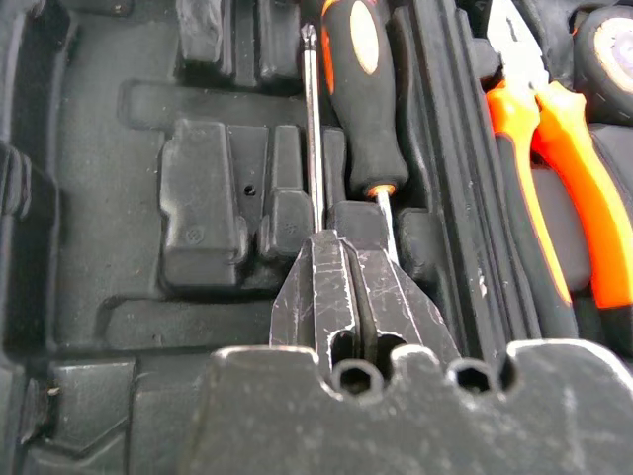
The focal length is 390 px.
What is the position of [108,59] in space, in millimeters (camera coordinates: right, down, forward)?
(-69, -60, 133)

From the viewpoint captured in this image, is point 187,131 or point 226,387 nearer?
point 226,387

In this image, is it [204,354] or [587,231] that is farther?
[587,231]

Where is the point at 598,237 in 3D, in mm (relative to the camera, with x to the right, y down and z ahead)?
(102, 0, 137)

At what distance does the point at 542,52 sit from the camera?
16.1 centimetres

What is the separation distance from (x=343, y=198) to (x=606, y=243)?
0.312 ft

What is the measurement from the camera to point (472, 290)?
0.372ft

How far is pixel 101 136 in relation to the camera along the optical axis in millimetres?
124

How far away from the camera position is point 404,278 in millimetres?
79

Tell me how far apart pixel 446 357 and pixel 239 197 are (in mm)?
79

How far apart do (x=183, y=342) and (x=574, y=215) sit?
14.1cm

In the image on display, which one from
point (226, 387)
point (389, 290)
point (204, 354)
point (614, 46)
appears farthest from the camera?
point (614, 46)

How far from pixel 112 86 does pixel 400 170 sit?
99 millimetres

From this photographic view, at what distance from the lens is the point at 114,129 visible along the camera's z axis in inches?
4.95

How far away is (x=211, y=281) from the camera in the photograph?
10.6cm

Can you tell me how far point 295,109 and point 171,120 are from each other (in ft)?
0.143

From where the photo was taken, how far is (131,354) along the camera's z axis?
10.2 cm

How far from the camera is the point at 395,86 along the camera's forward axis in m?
0.144

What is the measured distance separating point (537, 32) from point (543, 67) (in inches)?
0.83

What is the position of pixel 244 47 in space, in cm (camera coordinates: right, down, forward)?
(-2.4, -6.9, 14.3)

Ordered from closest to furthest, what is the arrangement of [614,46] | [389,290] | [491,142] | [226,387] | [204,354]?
[226,387] < [389,290] < [204,354] < [491,142] < [614,46]

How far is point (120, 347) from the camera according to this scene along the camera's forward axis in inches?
4.20

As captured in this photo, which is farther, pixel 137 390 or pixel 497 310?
pixel 497 310
